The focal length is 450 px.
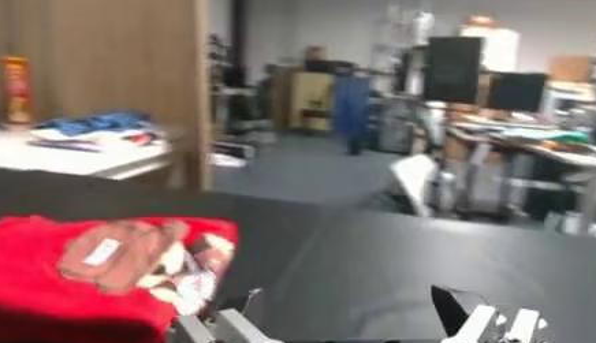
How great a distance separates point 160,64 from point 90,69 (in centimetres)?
25.6

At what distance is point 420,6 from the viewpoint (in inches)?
248.45

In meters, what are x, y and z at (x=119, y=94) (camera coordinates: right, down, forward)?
(-0.634, -0.271, 1.665)

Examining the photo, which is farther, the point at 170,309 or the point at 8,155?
the point at 8,155

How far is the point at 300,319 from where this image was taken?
1.206ft

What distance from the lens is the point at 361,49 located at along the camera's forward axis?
662.1 cm

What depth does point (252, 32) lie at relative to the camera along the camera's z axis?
22.041ft

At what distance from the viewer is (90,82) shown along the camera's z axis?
5.473 ft

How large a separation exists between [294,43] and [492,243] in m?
6.529

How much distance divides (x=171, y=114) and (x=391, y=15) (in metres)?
5.425

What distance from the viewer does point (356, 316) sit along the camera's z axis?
0.371 metres

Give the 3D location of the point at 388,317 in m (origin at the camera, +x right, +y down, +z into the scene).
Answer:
(0.077, 0.123, 0.370)

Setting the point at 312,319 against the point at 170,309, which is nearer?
the point at 170,309

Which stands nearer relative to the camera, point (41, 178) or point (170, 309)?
point (170, 309)

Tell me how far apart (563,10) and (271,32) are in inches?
157.43

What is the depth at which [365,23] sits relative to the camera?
256.99 inches

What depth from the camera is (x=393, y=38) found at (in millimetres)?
6454
